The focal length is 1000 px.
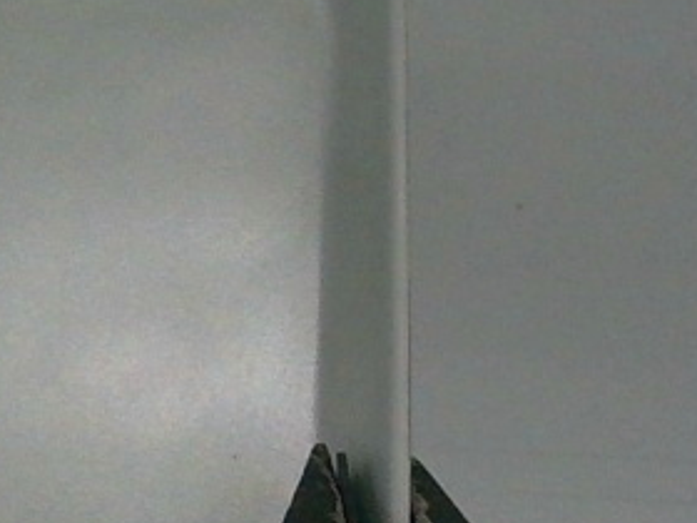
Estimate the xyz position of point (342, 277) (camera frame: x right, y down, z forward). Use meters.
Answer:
(-0.001, 0.002, 0.112)

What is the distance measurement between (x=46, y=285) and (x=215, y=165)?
0.082 ft

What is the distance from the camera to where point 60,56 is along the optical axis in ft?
0.43

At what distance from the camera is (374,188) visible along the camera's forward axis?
110 mm

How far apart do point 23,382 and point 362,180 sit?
4.5 cm

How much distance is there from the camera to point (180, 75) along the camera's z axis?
0.13m

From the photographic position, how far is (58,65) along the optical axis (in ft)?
0.42

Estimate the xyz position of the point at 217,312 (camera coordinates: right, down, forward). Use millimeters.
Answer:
(-15, 6, 113)

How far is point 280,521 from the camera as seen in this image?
3.98 inches

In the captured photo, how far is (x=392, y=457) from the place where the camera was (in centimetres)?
9.3

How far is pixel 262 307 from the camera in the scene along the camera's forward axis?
0.11 metres

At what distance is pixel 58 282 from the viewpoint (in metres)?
0.12

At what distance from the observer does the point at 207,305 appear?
114 mm

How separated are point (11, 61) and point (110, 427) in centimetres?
5.4

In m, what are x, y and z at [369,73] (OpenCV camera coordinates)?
(0.002, -0.022, 0.119)
